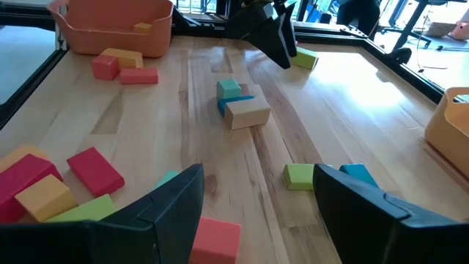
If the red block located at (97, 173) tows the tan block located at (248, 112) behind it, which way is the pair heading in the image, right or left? Left
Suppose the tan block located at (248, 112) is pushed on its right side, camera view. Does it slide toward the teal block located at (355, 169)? No
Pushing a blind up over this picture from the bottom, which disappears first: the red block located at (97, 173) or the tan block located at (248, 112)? The red block
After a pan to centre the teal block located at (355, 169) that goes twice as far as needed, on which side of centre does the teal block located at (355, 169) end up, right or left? Left
